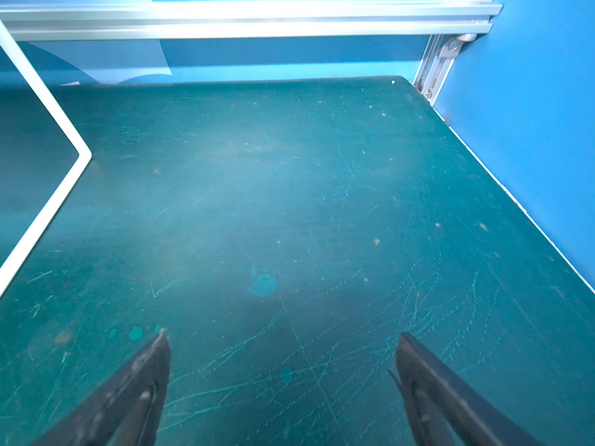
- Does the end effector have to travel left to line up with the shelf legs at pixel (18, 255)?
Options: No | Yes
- Yes
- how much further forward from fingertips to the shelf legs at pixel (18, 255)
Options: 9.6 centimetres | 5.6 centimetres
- 9.6 centimetres
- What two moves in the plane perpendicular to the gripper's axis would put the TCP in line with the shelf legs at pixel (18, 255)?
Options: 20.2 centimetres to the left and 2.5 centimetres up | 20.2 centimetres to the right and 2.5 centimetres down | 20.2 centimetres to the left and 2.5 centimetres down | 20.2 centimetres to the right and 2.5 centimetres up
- 20.2 centimetres to the left and 2.5 centimetres down
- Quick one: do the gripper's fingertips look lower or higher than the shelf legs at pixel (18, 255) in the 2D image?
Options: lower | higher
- lower
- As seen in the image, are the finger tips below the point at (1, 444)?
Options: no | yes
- no
